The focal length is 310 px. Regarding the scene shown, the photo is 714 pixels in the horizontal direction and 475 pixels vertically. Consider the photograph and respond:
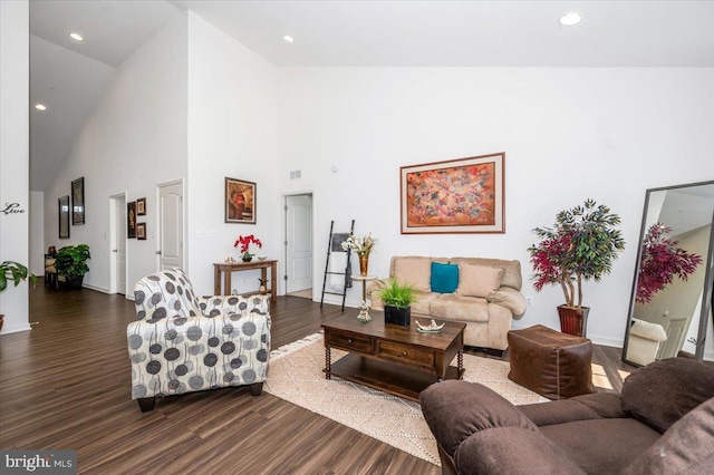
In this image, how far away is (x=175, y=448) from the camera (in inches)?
71.1

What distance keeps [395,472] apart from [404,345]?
2.72ft

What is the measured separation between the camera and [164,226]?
536 cm

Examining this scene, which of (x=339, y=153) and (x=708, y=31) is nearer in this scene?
(x=708, y=31)

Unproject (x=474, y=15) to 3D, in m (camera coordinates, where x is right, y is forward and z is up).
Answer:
(1.19, 3.12, 2.25)

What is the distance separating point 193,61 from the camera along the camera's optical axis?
4.87 m

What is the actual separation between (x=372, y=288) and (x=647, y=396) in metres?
3.05

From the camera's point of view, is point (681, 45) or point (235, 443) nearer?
point (235, 443)

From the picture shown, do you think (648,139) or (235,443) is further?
(648,139)

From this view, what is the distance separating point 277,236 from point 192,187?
6.26 ft

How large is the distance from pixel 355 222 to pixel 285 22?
3104mm

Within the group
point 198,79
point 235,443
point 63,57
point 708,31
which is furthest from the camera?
point 63,57

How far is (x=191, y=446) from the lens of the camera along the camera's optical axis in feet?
5.99

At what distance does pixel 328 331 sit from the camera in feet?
8.77

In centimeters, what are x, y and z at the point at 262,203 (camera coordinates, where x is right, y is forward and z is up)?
(-184, 603, 66)

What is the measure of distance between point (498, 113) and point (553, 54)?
2.76 ft

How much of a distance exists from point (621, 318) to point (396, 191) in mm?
3201

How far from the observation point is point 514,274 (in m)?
3.83

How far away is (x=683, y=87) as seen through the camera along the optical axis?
319cm

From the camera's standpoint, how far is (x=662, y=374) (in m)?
1.25

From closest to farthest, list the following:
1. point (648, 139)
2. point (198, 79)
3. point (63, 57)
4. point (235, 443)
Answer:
point (235, 443)
point (648, 139)
point (198, 79)
point (63, 57)

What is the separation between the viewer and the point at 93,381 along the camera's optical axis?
8.56 ft

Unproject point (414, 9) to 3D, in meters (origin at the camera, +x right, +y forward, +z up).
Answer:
(0.61, 3.29, 2.43)
